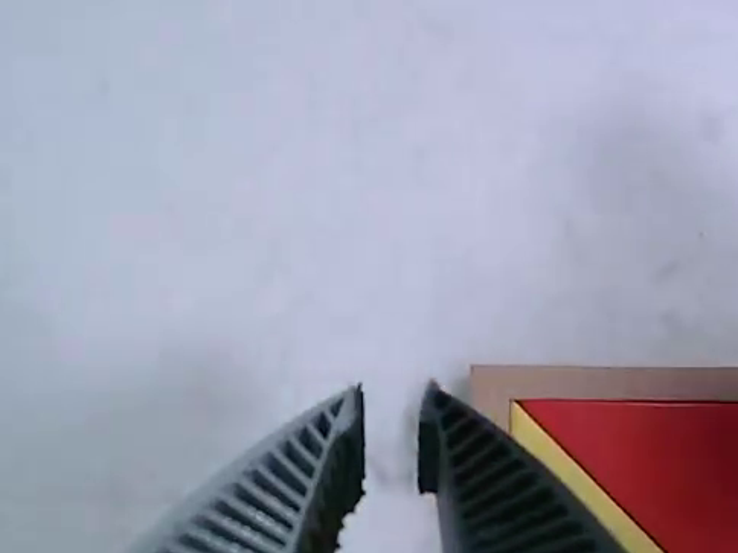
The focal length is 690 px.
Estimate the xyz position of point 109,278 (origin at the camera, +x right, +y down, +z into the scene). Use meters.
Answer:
(-0.076, 0.001, 0.206)

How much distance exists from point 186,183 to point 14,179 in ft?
0.174

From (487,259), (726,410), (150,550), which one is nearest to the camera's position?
(150,550)

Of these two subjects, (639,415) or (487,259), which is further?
(487,259)

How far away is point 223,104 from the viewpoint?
0.728 ft

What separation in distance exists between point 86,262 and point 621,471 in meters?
0.161

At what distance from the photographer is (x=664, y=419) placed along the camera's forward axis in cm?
17.4

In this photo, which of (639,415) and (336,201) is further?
(336,201)

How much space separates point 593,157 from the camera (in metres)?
0.208

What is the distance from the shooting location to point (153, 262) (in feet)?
0.678

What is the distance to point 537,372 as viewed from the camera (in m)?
0.181

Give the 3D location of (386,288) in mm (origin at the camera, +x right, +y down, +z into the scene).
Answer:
(5, 4, 200)

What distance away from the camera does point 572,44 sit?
0.725 ft

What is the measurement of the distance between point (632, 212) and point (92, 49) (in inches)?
7.06

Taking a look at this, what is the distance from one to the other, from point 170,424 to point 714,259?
161mm

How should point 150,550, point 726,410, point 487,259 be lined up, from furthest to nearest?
1. point 487,259
2. point 726,410
3. point 150,550

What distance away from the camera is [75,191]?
0.707 ft

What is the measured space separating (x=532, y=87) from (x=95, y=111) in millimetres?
138

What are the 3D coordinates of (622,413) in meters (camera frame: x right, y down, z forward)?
(0.066, 0.036, 0.176)

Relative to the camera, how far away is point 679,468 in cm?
17.0

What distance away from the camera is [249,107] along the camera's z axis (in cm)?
22.1

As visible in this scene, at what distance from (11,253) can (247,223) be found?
0.230ft

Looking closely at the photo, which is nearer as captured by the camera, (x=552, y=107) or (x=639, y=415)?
(x=639, y=415)
